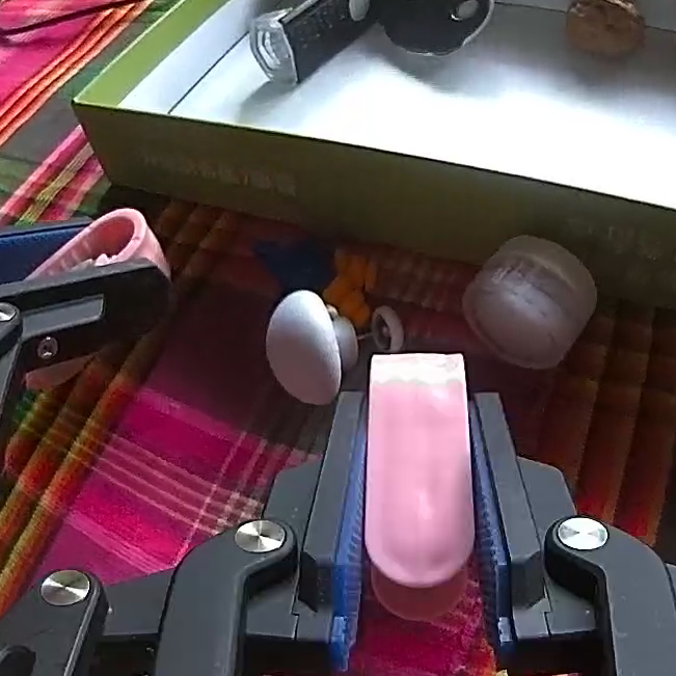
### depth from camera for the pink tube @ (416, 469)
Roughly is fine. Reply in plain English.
Estimated at 4 inches.

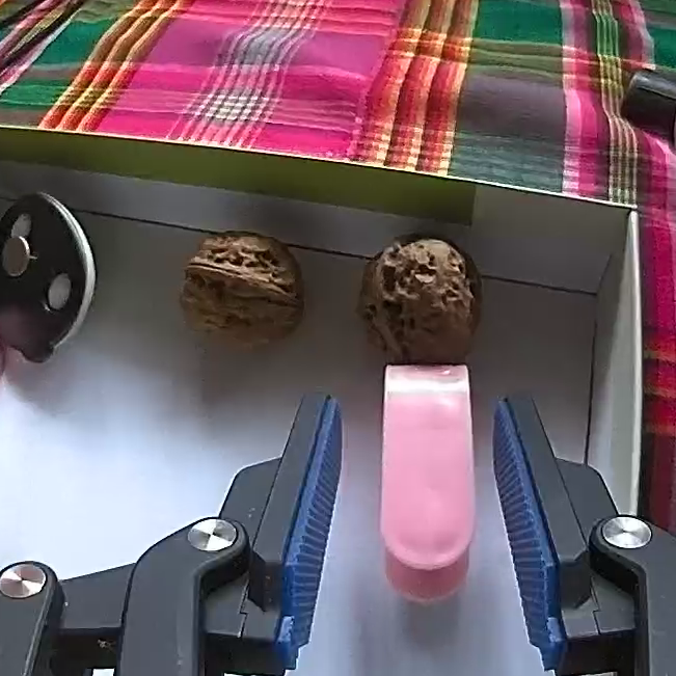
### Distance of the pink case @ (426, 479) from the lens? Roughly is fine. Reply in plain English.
Roughly 4 inches.

